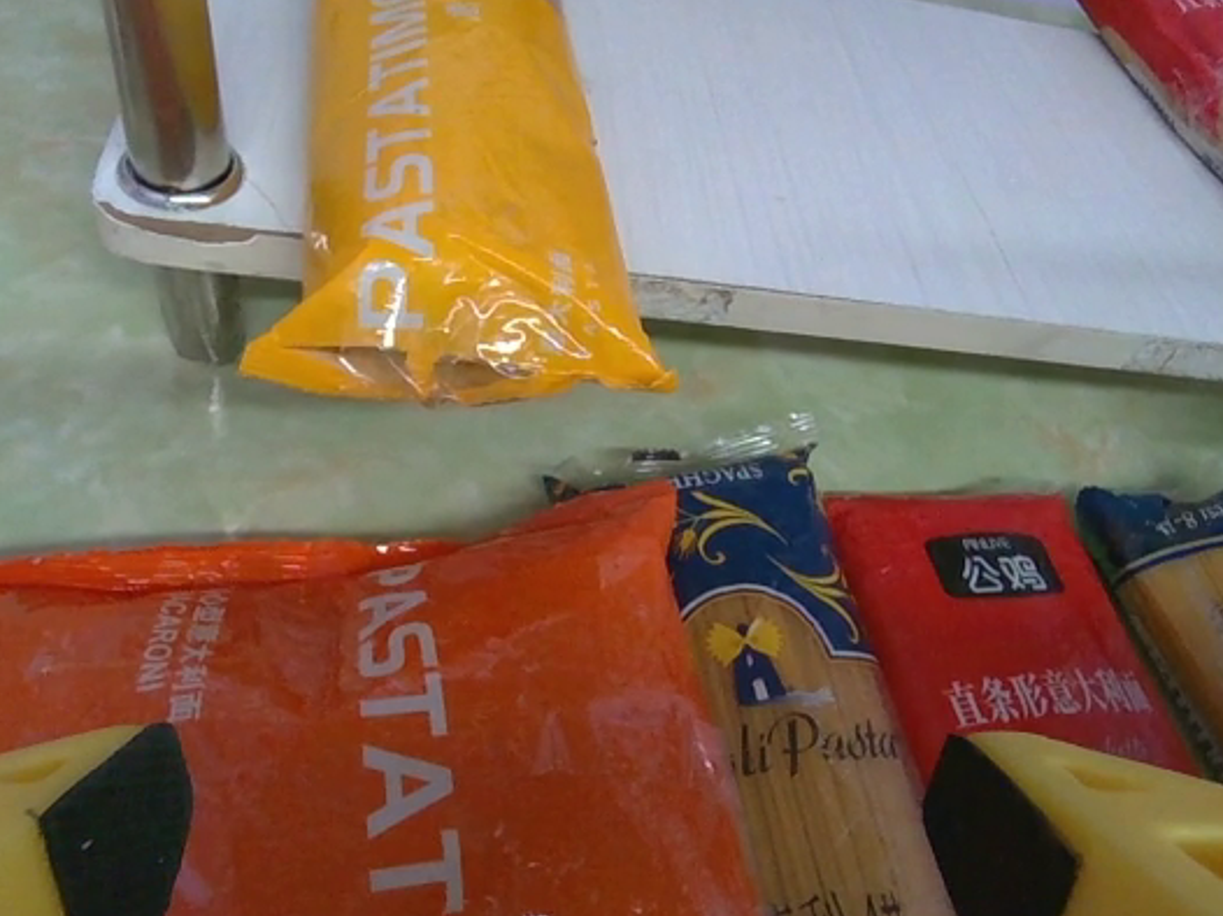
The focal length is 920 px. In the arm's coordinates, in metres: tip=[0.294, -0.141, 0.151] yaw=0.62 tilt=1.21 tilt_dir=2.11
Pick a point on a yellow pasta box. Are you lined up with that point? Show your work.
Yellow pasta box: at (438, 156)
Where the gripper would land if lowered vertically: (467, 896)
Offset right in the image ≈ -0.023 m
Offset up in the image ≈ 0.143 m
Image right, in the arm's axes = (cos(yaw), sin(yaw)) = (cos(0.62), sin(0.62)) = (0.814, 0.581)
Image up, in the arm's axes = (-sin(yaw), cos(yaw)) = (-0.581, 0.814)
Move = offset right × image right + offset up × image up = -0.023 × (0.814, 0.581) + 0.143 × (-0.581, 0.814) = (-0.102, 0.103) m
Target = tip + move = (0.294, -0.141) + (-0.102, 0.103) = (0.192, -0.038) m
Length of the move = √((-0.102)² + 0.103²) = 0.145 m
Lined up (within 0.02 m)? 0.145 ≥ 0.02, so no
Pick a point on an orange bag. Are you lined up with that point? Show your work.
Orange bag: at (391, 738)
Where the gripper would land if lowered vertically: (467, 896)
Offset right in the image ≈ -0.016 m
Offset up in the image ≈ 0.025 m
Image right, in the arm's axes = (cos(yaw), sin(yaw)) = (cos(0.62), sin(0.62)) = (0.814, 0.581)
Image up, in the arm's axes = (-sin(yaw), cos(yaw)) = (-0.581, 0.814)
Move = offset right × image right + offset up × image up = -0.016 × (0.814, 0.581) + 0.025 × (-0.581, 0.814) = (-0.028, 0.011) m
Target = tip + move = (0.294, -0.141) + (-0.028, 0.011) = (0.266, -0.130) m
Length of the move = √((-0.028)² + 0.011²) = 0.030 m
Lined up (within 0.02 m)? 0.030 ≥ 0.02, so no
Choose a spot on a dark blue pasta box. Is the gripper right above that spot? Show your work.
Dark blue pasta box: at (784, 668)
Where the gripper would land if lowered vertically: (467, 896)
Offset right in the image ≈ 0.076 m
Offset up in the image ≈ 0.060 m
Image right, in the arm's axes = (cos(yaw), sin(yaw)) = (cos(0.62), sin(0.62)) = (0.814, 0.581)
Image up, in the arm's axes = (-sin(yaw), cos(yaw)) = (-0.581, 0.814)
Move = offset right × image right + offset up × image up = 0.076 × (0.814, 0.581) + 0.060 × (-0.581, 0.814) = (0.027, 0.093) m
Target = tip + move = (0.294, -0.141) + (0.027, 0.093) = (0.321, -0.048) m
Length of the move = √(0.027² + 0.093²) = 0.097 m
Lined up (within 0.02 m)? 0.097 ≥ 0.02, so no
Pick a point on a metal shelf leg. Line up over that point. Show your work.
Metal shelf leg: at (159, 40)
Where the gripper would land if lowered vertically: (467, 896)
Offset right in the image ≈ -0.088 m
Offset up in the image ≈ 0.156 m
Image right, in the arm's axes = (cos(yaw), sin(yaw)) = (cos(0.62), sin(0.62)) = (0.814, 0.581)
Image up, in the arm's axes = (-sin(yaw), cos(yaw)) = (-0.581, 0.814)
Move = offset right × image right + offset up × image up = -0.088 × (0.814, 0.581) + 0.156 × (-0.581, 0.814) = (-0.162, 0.076) m
Target = tip + move = (0.294, -0.141) + (-0.162, 0.076) = (0.132, -0.065) m
Length of the move = √((-0.162)² + 0.076²) = 0.179 m
Lined up before the move (within 0.02 m)? 0.179 ≥ 0.02, so no
